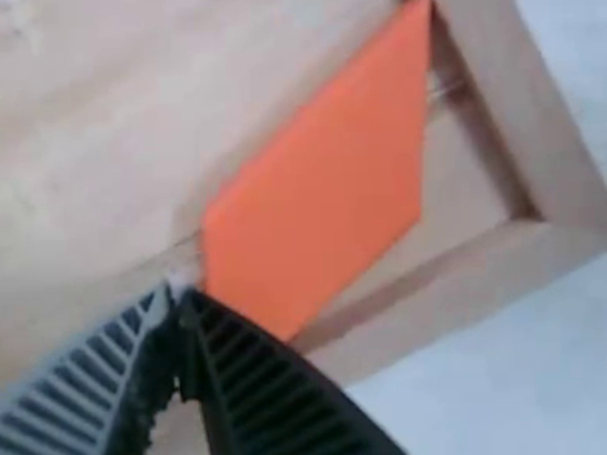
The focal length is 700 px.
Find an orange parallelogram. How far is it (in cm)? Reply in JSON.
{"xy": [320, 191], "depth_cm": 11.4}
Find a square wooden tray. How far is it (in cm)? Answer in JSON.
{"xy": [522, 103], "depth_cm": 11.1}
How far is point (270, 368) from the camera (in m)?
0.101
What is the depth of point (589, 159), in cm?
11.4
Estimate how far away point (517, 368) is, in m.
0.127
